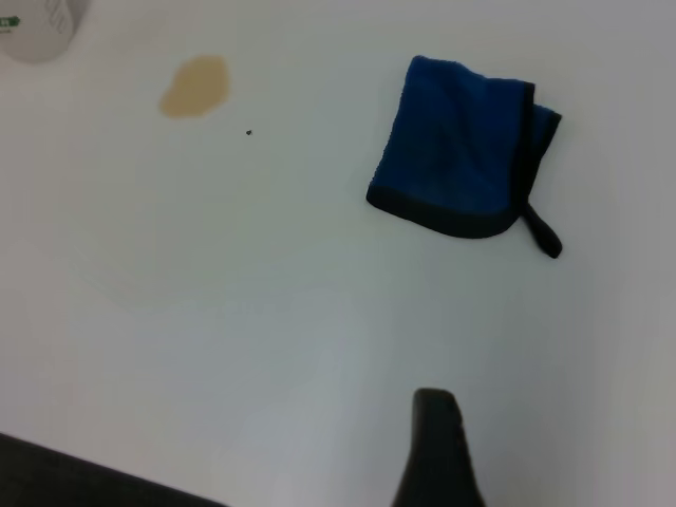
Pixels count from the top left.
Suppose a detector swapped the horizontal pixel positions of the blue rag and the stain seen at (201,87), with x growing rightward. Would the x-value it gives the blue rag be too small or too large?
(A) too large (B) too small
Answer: B
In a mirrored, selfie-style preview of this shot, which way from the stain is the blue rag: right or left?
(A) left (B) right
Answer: A
